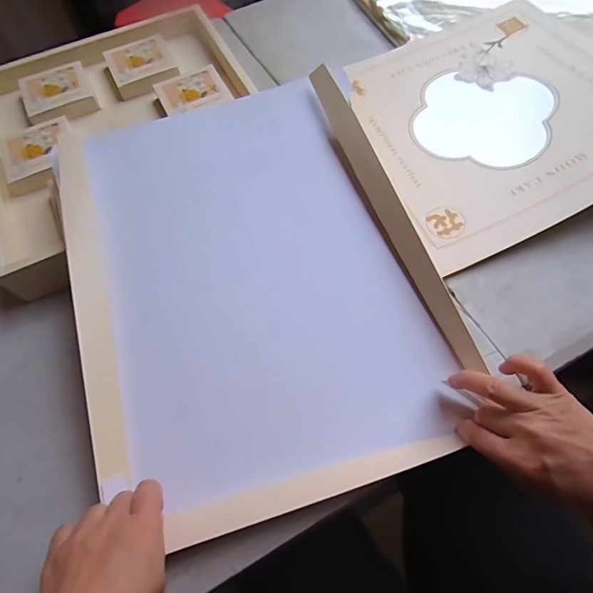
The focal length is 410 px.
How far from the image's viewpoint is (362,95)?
1.918 feet

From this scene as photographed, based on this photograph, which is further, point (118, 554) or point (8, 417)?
point (8, 417)

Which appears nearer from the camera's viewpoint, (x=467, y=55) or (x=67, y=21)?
(x=467, y=55)

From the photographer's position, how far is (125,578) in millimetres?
259

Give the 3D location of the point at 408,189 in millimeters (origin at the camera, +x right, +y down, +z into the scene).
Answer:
(138, -131, 508)

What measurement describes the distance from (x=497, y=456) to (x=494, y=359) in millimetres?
130

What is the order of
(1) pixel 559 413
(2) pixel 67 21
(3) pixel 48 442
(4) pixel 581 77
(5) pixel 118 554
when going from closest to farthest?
(5) pixel 118 554 → (1) pixel 559 413 → (3) pixel 48 442 → (4) pixel 581 77 → (2) pixel 67 21

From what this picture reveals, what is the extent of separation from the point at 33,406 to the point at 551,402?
47.2 cm

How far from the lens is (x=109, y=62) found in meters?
0.579

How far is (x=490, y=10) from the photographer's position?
2.186 feet

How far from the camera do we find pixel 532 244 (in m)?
0.472

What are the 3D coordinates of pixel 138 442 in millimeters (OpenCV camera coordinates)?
(-142, 132, 374)

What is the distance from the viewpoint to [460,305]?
443 millimetres

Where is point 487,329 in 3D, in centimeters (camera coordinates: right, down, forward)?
(19.9, 3.4, 43.0)

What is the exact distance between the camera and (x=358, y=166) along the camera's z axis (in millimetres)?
439

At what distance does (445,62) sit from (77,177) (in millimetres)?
525

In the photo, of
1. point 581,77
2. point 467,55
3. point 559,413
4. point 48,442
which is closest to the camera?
point 559,413

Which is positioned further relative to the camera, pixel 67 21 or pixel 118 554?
pixel 67 21

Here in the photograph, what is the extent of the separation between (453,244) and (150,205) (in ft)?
1.101

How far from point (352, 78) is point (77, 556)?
629mm

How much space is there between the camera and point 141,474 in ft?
1.192

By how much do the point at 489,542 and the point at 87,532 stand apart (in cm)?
41.7

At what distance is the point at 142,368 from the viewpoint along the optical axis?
0.399m
